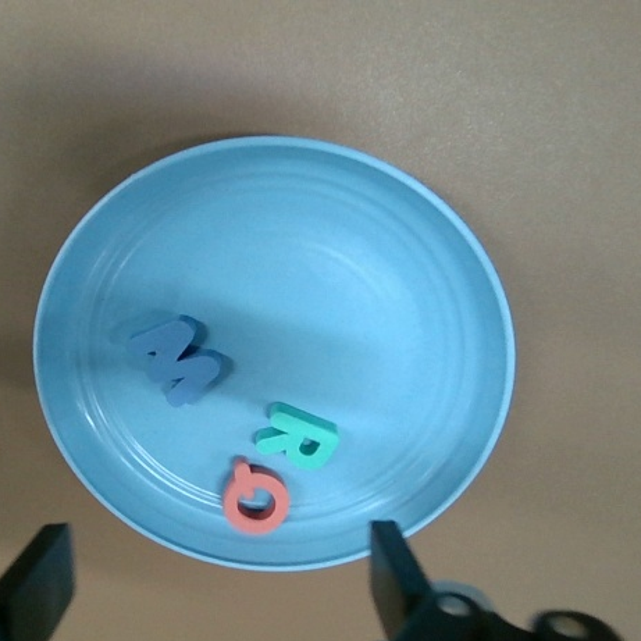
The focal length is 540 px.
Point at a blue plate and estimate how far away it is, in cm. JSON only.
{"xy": [394, 266], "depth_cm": 21.9}
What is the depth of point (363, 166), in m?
0.188
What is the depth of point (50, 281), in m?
0.208
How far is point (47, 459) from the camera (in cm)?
27.1
